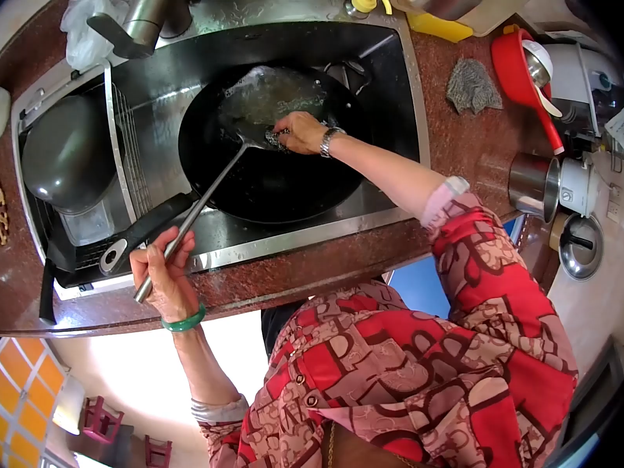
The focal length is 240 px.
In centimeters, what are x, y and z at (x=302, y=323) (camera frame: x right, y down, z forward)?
(-1.3, 14.7, 37.5)

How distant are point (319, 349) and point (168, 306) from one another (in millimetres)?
180

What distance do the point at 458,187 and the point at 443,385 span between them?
20.6 cm

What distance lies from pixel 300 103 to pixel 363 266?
0.335 metres

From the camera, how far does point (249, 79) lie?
388 millimetres

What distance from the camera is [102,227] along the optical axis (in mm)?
269

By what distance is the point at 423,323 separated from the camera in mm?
179

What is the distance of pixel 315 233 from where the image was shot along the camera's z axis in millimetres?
347

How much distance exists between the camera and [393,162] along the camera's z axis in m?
0.289

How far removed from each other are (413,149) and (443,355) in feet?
1.061

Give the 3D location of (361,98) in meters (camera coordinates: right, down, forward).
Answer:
(0.097, -0.250, 0.390)

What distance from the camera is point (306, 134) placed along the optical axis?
13.24 inches

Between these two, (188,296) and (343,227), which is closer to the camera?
(188,296)

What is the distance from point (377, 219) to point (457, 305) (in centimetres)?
20.7

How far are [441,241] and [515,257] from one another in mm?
95

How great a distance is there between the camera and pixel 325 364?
21.1 centimetres

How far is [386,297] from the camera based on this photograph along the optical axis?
0.425m

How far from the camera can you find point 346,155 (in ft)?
1.056

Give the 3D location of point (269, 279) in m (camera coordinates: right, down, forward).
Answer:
(-0.065, 0.069, 0.358)
